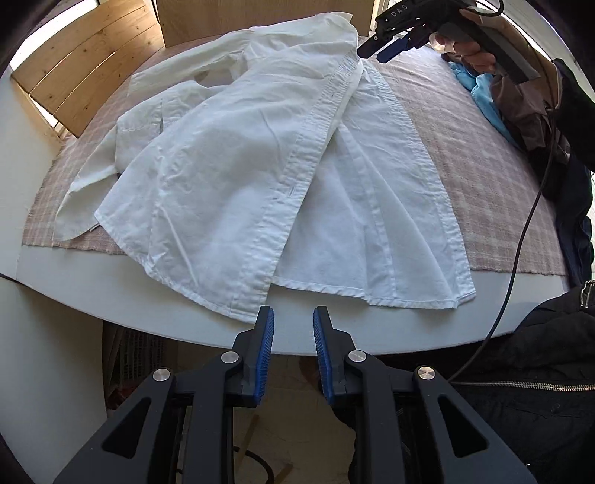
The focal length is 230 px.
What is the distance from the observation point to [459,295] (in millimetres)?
183

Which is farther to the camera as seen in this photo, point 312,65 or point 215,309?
point 312,65

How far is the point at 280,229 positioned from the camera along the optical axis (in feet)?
0.59

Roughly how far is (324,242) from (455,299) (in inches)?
5.70

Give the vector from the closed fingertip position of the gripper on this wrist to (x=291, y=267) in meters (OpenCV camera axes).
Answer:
(-0.001, -0.022, 0.057)

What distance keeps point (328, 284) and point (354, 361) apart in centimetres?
11.1

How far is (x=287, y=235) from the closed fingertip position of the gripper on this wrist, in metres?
0.07

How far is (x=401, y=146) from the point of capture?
23.9 centimetres

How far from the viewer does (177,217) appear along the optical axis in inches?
6.48

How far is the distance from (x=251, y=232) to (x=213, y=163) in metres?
0.07

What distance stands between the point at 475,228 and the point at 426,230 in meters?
0.08

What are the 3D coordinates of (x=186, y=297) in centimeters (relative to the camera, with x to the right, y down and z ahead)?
(-9.0, 3.8, 17.4)

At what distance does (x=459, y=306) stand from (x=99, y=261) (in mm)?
382

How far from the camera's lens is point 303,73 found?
216 mm

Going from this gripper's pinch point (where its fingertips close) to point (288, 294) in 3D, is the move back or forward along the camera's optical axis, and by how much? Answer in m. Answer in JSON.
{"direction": "forward", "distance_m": 0.051}

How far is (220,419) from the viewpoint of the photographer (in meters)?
0.05

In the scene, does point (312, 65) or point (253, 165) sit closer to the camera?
point (253, 165)

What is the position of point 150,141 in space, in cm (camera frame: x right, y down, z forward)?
(-16.5, -12.7, 20.2)

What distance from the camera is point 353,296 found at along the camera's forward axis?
181 mm

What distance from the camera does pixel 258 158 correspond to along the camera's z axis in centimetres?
18.1

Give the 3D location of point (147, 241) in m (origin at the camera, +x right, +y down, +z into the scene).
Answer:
(-0.119, -0.008, 0.158)

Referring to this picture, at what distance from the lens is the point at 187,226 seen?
168 mm

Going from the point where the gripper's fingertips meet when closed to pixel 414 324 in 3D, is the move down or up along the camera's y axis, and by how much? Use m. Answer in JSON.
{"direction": "down", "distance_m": 0.029}

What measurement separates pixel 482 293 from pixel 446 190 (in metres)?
0.13
